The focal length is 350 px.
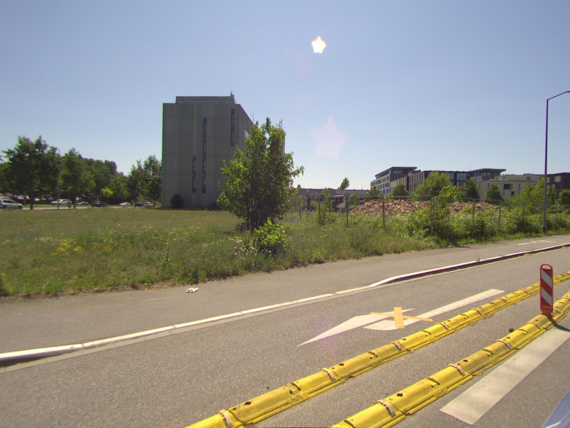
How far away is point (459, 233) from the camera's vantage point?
15455 mm

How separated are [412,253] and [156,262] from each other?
7.76 m

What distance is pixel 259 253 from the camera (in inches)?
353

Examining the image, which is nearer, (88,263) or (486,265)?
(88,263)

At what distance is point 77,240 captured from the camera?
440 inches

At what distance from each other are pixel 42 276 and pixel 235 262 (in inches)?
134

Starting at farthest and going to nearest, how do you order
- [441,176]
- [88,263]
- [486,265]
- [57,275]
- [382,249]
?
[441,176]
[382,249]
[486,265]
[88,263]
[57,275]

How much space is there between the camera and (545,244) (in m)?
15.1

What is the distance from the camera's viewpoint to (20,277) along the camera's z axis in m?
5.87

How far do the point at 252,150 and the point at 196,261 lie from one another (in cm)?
943

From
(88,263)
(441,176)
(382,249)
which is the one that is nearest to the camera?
(88,263)

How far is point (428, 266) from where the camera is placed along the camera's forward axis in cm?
889

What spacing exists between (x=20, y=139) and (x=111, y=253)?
5657 cm

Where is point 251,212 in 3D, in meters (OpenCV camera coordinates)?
(-1.58, -0.09, 16.84)

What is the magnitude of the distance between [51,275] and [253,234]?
14.8 ft

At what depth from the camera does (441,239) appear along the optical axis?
1351 centimetres

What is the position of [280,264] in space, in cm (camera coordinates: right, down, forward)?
(-10, 116, 849)

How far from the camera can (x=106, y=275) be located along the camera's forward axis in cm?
664

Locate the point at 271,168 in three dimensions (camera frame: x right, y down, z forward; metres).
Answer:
(-0.63, -2.10, 16.76)

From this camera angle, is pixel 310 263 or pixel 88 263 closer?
pixel 88 263

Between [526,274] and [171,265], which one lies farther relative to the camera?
[526,274]

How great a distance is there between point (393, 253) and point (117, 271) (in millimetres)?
7751

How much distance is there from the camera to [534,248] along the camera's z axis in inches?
542
